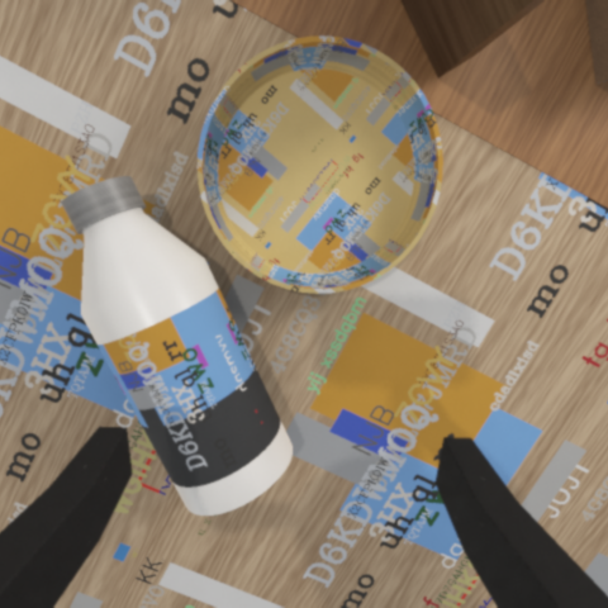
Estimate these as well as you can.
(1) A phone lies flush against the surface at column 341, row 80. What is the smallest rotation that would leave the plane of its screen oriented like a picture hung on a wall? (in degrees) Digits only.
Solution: 90
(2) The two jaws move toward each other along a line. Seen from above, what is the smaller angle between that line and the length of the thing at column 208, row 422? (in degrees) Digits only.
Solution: 65
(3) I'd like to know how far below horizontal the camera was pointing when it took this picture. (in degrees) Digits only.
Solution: 78
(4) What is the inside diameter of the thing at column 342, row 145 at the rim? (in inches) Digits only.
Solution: 4.1
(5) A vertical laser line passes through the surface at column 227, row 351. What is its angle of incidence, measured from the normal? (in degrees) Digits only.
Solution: 57
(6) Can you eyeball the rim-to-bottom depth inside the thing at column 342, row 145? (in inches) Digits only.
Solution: 0.7
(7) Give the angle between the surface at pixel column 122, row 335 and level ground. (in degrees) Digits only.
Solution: 17
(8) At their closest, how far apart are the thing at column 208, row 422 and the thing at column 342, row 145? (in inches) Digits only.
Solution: 0.4
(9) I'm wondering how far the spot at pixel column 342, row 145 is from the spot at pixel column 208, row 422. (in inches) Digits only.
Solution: 5.5
